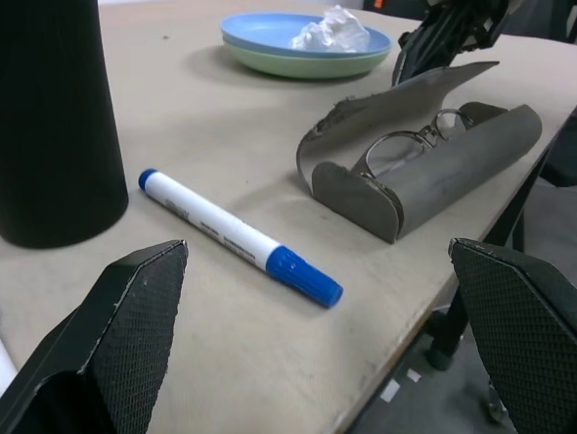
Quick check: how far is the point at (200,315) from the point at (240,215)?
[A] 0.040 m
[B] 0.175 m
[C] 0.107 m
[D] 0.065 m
D

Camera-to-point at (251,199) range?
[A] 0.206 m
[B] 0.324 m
A

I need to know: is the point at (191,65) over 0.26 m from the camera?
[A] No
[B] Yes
B

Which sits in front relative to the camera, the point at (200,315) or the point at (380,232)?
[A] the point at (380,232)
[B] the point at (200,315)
B

